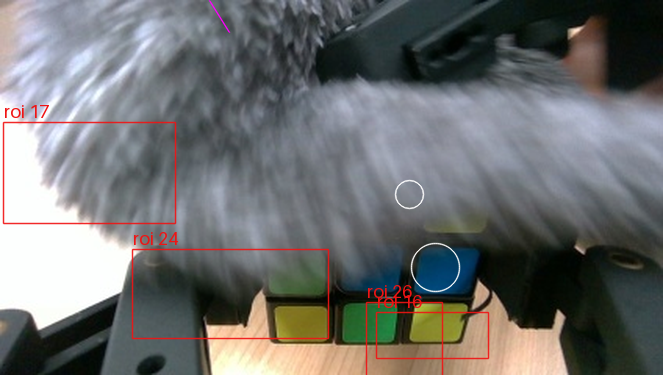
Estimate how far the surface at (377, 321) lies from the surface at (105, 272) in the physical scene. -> approximately 7.3 inches
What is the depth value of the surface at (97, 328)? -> approximately 2.8 inches
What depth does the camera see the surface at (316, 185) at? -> approximately 2.7 inches
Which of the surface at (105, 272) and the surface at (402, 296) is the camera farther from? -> the surface at (105, 272)
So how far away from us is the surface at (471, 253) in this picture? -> approximately 3.6 inches
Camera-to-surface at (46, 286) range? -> approximately 8.0 inches
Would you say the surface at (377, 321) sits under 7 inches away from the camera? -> yep
